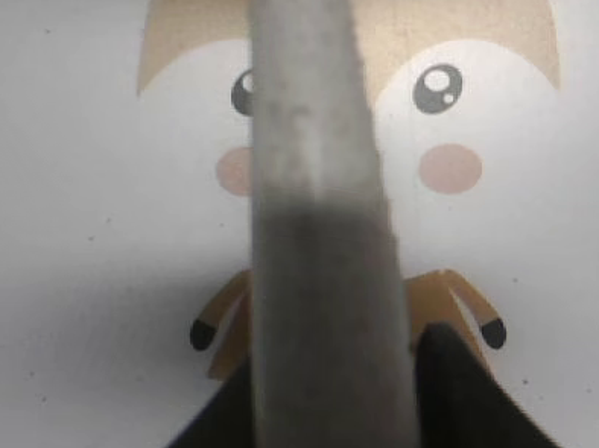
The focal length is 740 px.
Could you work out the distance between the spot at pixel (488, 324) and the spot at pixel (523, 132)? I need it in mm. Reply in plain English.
Straight-line distance, the spot at pixel (488, 324) to the spot at pixel (523, 132): 42 millimetres.

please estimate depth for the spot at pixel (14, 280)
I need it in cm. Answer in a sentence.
The spot at pixel (14, 280) sits 16.9 centimetres from the camera.

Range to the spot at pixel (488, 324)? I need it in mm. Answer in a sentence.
The range from the camera to the spot at pixel (488, 324) is 159 millimetres.

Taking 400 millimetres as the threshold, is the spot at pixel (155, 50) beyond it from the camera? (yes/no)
no

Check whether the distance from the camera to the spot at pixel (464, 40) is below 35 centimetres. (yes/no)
yes

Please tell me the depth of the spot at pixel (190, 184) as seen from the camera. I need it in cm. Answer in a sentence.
Measured from the camera, the spot at pixel (190, 184) is 16.3 centimetres away.

